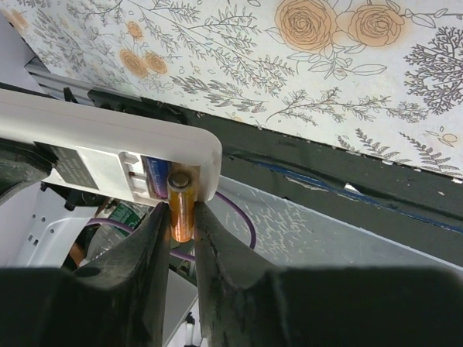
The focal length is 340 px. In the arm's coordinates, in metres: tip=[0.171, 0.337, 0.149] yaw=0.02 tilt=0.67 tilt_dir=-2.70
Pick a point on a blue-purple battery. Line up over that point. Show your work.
Blue-purple battery: at (157, 170)
Going straight down, the gripper lands at: (323, 17)
Offset right in the picture ≈ -0.009 m
Offset up in the picture ≈ 0.029 m (as if seen from straight overhead; perspective puts the point's pixel below the landing spot)
Picture right, in the arm's axes = (cos(yaw), sin(yaw)) = (cos(0.02), sin(0.02)) = (1.000, 0.020)
Picture up, in the arm's axes = (-sin(yaw), cos(yaw)) = (-0.020, 1.000)
Move = offset right * picture right + offset up * picture up = -0.009 * (1.000, 0.020) + 0.029 * (-0.020, 1.000) = (-0.010, 0.029) m
Target = tip + move = (0.171, 0.337) + (-0.010, 0.029) = (0.161, 0.366) m
Distance to move = sqrt((-0.010)^2 + 0.029^2) = 0.031 m
Lined up already (within 0.02 m)? 0.031 >= 0.02, so no
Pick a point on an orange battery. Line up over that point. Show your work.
Orange battery: at (180, 200)
Going straight down, the gripper lands at: (323, 17)
Offset right in the picture ≈ 0.003 m
Offset up in the picture ≈ 0.023 m (as if seen from straight overhead; perspective puts the point's pixel below the landing spot)
Picture right, in the arm's axes = (cos(yaw), sin(yaw)) = (cos(0.02), sin(0.02)) = (1.000, 0.020)
Picture up, in the arm's axes = (-sin(yaw), cos(yaw)) = (-0.020, 1.000)
Move = offset right * picture right + offset up * picture up = 0.003 * (1.000, 0.020) + 0.023 * (-0.020, 1.000) = (0.003, 0.023) m
Target = tip + move = (0.171, 0.337) + (0.003, 0.023) = (0.174, 0.360) m
Distance to move = sqrt(0.003^2 + 0.023^2) = 0.023 m
Lined up already (within 0.02 m)? 0.023 >= 0.02, so no
